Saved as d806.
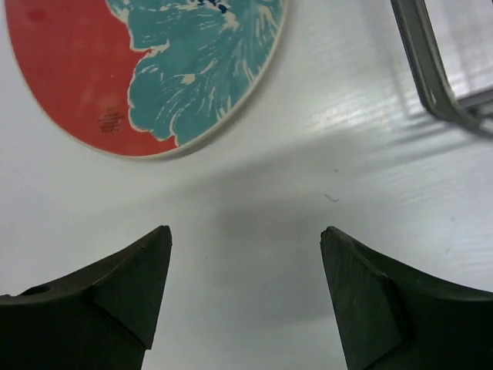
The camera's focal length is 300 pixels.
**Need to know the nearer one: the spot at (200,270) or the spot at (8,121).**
The spot at (200,270).

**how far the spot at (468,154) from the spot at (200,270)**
19.5 cm.

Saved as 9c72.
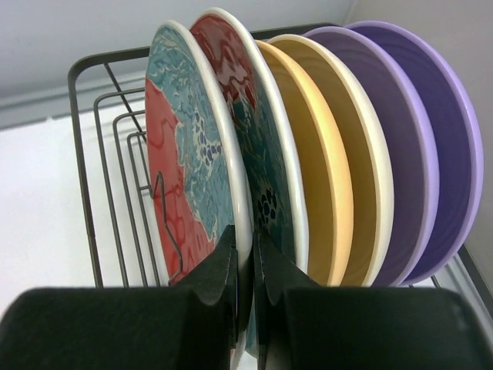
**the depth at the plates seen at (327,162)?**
13.2 cm.

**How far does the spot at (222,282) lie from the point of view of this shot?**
8.2 cm.

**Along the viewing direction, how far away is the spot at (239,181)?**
11.2 cm.

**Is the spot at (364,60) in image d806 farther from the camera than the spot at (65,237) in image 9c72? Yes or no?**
No.

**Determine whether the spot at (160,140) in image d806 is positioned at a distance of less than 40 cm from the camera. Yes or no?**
Yes.

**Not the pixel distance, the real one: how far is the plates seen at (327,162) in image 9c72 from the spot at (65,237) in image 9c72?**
26.8 cm.

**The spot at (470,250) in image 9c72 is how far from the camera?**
35.8 cm.

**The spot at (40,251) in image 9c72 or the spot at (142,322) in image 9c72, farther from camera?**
The spot at (40,251) in image 9c72.

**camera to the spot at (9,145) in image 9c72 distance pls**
31.0 cm.

